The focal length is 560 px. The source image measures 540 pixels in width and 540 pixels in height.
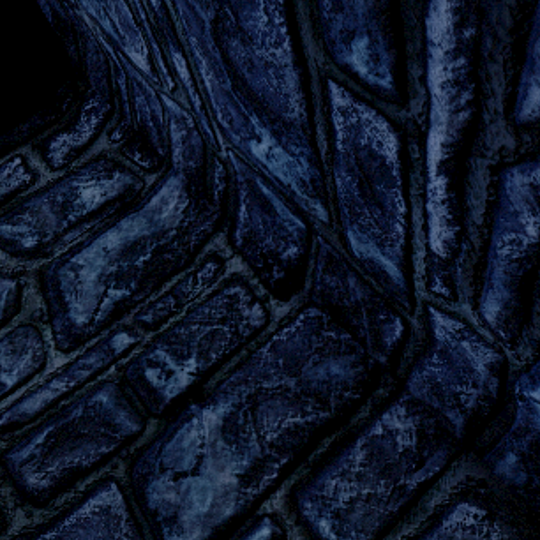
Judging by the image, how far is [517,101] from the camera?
1.03 meters

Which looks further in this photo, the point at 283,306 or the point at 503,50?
the point at 283,306

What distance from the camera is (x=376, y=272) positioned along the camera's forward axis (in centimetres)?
210

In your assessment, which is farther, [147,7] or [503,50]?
[147,7]

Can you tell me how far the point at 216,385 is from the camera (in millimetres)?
2646

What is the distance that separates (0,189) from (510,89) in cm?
350

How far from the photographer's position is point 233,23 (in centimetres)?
185

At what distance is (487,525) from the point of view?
196 cm

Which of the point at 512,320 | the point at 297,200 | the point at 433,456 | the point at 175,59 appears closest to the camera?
the point at 512,320

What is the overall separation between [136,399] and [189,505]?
1.96 feet

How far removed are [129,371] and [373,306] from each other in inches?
50.0

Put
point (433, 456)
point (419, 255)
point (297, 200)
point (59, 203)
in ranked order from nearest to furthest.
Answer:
point (419, 255) < point (433, 456) < point (297, 200) < point (59, 203)

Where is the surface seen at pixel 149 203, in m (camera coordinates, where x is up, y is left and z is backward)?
(0.36, 0.68, -3.42)

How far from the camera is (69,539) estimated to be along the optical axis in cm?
238

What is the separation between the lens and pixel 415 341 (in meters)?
2.15

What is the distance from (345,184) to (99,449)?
1.67 metres

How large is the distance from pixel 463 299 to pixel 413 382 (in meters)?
0.70

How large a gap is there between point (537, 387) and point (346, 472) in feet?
3.18

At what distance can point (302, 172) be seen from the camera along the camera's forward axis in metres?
2.11

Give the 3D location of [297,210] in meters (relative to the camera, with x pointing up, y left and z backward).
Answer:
(0.23, -0.13, -2.43)

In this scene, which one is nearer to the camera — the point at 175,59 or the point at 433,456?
the point at 433,456

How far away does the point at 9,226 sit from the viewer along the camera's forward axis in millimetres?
3598

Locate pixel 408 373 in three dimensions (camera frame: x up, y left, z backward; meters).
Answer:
(-0.43, -0.58, -2.25)
